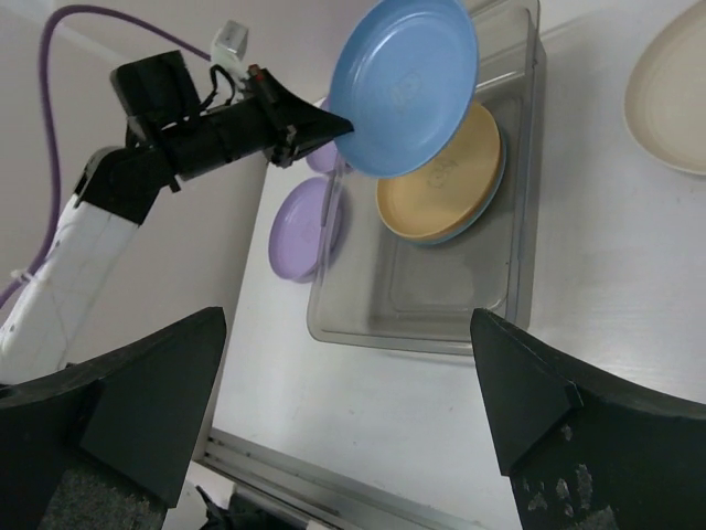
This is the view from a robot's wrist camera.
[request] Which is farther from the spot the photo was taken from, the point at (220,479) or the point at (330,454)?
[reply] The point at (220,479)
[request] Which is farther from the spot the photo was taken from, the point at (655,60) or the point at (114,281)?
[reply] The point at (114,281)
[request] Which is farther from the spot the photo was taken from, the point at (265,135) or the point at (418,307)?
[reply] The point at (418,307)
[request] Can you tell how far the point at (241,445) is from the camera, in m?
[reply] About 0.78m
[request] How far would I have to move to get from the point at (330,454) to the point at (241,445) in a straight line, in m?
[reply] About 0.25m
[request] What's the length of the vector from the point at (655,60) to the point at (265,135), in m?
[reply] About 0.41m
